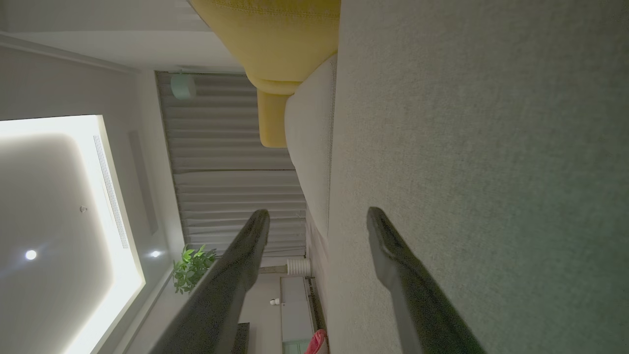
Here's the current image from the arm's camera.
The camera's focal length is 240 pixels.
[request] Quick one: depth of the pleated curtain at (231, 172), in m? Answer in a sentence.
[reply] From the lens, the pleated curtain at (231, 172) is about 3.946 m away.
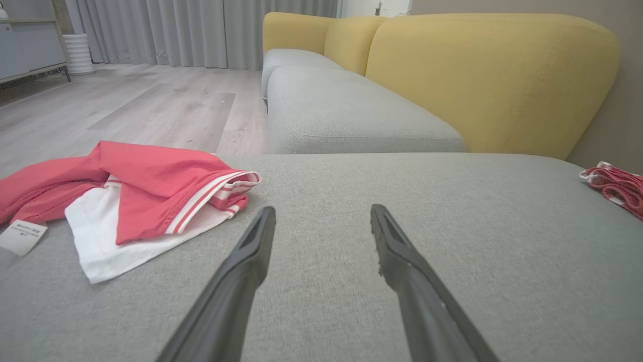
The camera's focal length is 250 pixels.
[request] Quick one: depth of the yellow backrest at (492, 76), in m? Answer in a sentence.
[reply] From the lens, the yellow backrest at (492, 76) is about 0.700 m away.
